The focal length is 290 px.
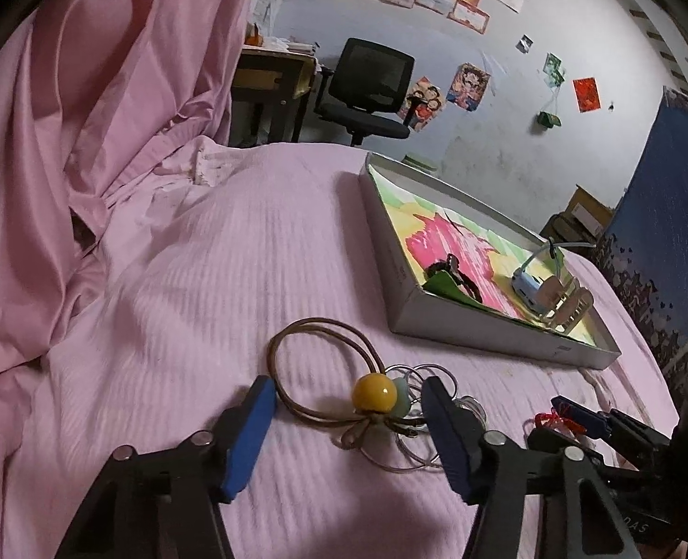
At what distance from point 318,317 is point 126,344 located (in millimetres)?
102

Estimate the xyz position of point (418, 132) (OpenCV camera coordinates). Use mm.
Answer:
(531, -1084, 1883)

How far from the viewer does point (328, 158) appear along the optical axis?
384 mm

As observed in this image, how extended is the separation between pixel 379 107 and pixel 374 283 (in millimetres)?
1794

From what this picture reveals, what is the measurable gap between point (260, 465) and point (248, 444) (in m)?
0.016

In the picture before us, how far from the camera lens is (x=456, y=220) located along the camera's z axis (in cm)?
35.3

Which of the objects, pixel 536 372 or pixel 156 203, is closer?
pixel 536 372

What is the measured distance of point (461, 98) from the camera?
168.4 cm

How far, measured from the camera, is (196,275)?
0.488 ft

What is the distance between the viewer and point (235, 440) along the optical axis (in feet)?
0.228

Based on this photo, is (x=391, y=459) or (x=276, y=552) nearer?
(x=276, y=552)

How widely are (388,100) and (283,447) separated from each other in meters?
1.906

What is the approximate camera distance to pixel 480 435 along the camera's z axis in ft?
0.233

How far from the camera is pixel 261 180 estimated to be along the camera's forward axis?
10.66 inches

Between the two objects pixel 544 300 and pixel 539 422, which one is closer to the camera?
pixel 539 422

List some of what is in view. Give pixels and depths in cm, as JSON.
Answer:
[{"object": "yellow bead", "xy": [374, 394], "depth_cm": 10.1}, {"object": "pink bedsheet", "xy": [174, 272], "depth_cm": 15.0}]

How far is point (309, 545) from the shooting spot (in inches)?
2.49

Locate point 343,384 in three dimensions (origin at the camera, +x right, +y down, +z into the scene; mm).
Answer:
(0, 47, 125)
